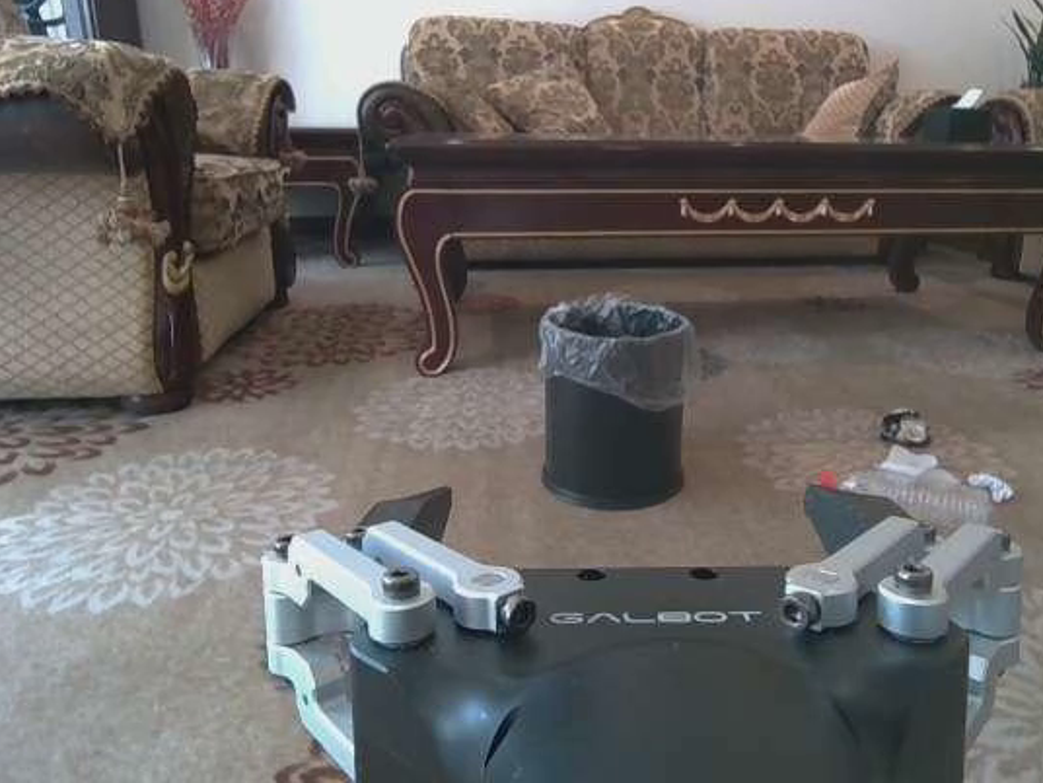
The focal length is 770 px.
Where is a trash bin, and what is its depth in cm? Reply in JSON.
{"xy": [615, 355], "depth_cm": 105.9}
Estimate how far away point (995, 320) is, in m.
2.210
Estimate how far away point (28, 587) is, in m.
0.922
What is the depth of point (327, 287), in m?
2.520
